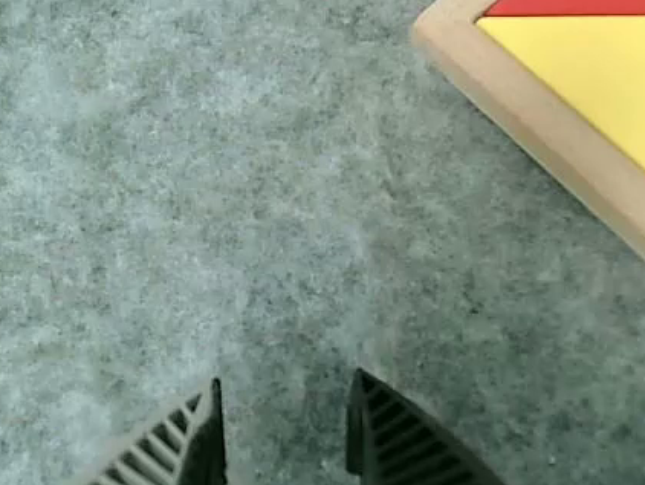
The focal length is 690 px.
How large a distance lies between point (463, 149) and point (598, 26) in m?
0.037

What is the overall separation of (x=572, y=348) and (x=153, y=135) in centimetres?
10.8

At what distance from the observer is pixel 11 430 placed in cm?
15.0

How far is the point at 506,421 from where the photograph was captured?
142 mm

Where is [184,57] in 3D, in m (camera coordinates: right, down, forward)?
(-0.035, -0.046, 0.177)

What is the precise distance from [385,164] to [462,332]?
4.3 cm

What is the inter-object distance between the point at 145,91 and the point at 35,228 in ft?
0.143

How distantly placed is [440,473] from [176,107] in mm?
113

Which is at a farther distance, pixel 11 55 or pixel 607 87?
pixel 11 55

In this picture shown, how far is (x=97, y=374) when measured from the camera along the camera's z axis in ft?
0.501

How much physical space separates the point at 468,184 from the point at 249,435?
0.074 m

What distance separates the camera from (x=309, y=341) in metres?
0.151

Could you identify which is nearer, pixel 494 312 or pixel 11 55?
pixel 494 312

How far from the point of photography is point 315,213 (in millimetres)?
161

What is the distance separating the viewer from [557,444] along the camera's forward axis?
140 millimetres

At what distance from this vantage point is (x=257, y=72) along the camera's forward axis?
0.569 feet

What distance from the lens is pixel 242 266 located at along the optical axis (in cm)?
15.8

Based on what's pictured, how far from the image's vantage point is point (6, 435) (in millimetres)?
150

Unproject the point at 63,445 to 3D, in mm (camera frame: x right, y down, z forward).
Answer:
(-57, 45, 148)

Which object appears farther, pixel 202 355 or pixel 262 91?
pixel 262 91

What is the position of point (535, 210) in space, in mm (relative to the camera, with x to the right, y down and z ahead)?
(47, -7, 156)
